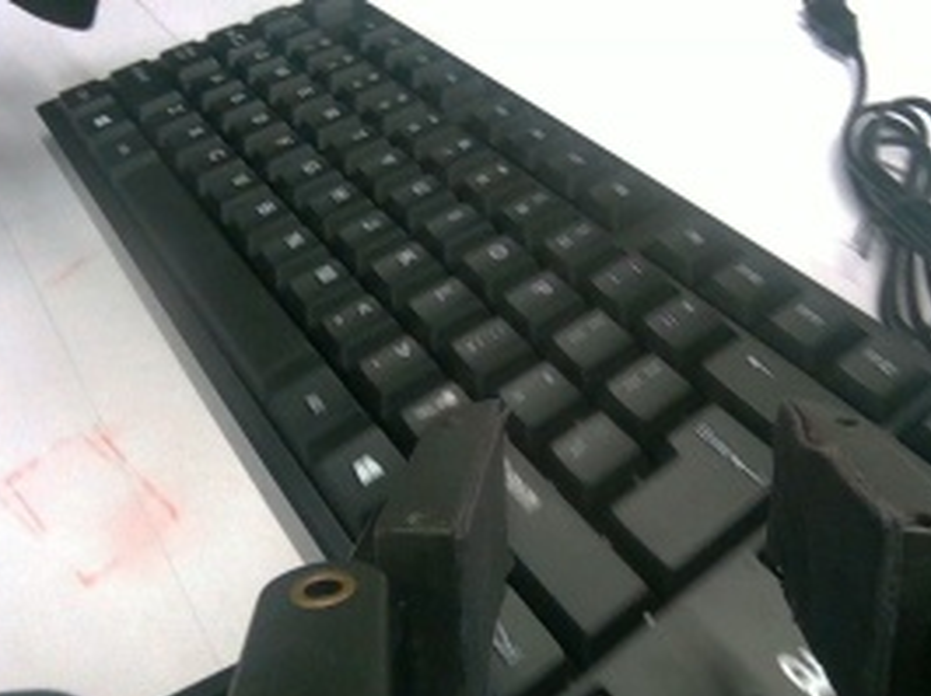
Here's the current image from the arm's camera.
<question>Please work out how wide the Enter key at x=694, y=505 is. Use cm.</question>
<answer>Around 2.0 cm across.</answer>
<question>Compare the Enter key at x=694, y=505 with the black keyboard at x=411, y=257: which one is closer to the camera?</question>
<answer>I'd say the Enter key.</answer>
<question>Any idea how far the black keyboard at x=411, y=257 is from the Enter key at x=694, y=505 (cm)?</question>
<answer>roughly 10.0 cm</answer>
